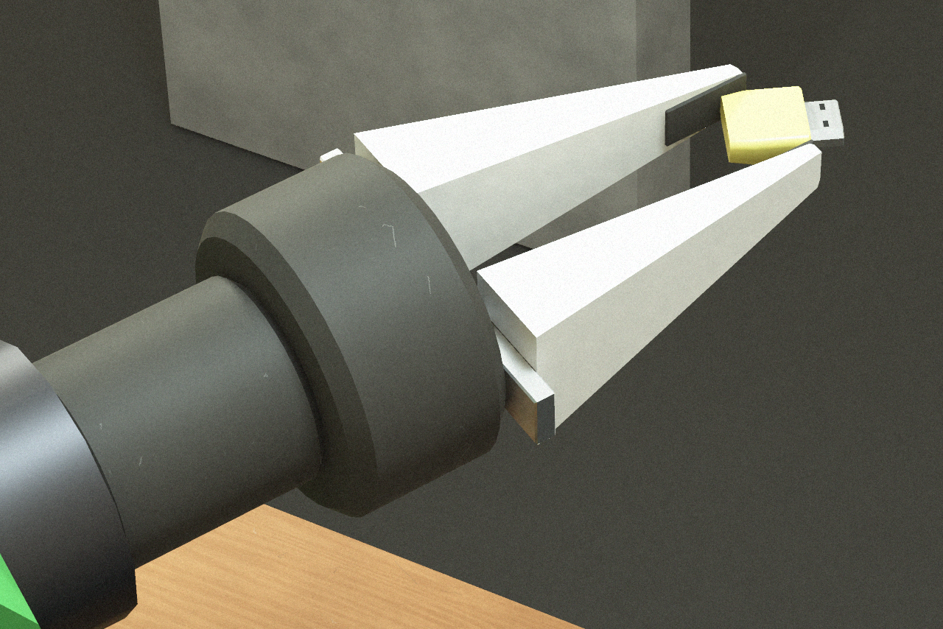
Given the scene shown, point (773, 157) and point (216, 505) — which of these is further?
point (773, 157)

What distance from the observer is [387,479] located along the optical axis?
3.146 feet

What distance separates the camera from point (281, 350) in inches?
37.36

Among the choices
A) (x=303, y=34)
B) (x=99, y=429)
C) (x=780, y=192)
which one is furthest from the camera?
(x=303, y=34)

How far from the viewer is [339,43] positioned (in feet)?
7.731

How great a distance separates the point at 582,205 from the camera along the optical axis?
2328 mm

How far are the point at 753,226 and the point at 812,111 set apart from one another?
4.0 centimetres

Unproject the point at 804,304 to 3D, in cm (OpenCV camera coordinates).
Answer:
(19.4, -0.6, 233.0)

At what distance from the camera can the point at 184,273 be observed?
2.370 metres

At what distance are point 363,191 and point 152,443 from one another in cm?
8.1

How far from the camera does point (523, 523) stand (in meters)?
2.195

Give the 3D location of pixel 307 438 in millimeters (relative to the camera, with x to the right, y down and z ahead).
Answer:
(-39, 30, 954)

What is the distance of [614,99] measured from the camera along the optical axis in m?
1.021

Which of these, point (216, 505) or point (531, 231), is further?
point (531, 231)

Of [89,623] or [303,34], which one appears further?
[303,34]

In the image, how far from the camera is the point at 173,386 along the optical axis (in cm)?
94.0

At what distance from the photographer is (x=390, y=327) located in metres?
0.944

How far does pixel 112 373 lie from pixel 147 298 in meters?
1.417

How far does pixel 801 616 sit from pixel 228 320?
1.214 meters

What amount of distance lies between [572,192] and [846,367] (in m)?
1.277

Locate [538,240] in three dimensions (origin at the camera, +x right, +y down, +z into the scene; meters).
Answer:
(0.040, -0.044, 2.364)

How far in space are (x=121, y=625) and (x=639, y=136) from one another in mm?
274

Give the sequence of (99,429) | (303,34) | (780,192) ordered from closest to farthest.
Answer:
(99,429) → (780,192) → (303,34)
